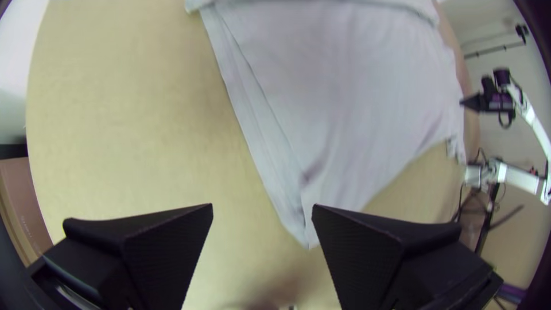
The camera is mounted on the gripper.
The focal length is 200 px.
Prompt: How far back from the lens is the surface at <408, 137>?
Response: The surface at <408, 137> sits about 259 millimetres away.

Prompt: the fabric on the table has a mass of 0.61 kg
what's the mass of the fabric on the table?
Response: 0.61 kg

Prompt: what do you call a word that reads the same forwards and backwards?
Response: it's called a palindrome, like 'level'.

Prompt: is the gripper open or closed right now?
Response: open, with a gap between the fingers

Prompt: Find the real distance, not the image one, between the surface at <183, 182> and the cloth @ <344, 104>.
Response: Roughly 204 millimetres in a straight line.

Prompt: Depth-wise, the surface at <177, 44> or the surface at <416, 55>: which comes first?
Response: That's the surface at <177, 44>.

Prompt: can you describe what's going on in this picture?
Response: a pale piece of fabric is lying on a light tan tabletop, seen from a camera just behind two black gripper fingers. off to the right, past the table's edge, there's some white and black equipment that looks like part of a robot arm.

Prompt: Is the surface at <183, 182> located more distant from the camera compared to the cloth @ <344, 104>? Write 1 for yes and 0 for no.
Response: 0

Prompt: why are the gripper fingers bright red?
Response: they aren't red, the gripper fingers are black.

